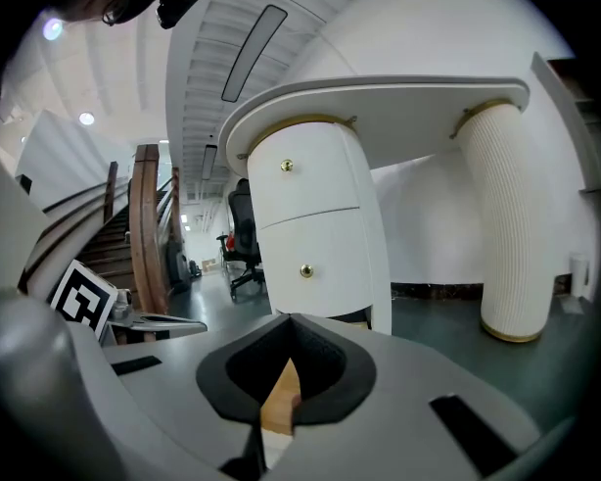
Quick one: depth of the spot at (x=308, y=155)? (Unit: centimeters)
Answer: 29.6 centimeters or so.
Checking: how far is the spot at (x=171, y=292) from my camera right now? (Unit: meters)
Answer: I'd estimate 1.563 meters.
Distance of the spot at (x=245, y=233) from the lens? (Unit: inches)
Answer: Close to 56.3 inches.
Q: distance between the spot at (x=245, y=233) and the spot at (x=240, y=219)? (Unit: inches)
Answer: Around 5.8 inches, point to point.
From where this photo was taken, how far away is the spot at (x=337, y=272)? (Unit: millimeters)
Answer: About 290 millimeters from the camera.
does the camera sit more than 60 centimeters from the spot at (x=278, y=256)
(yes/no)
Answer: No.
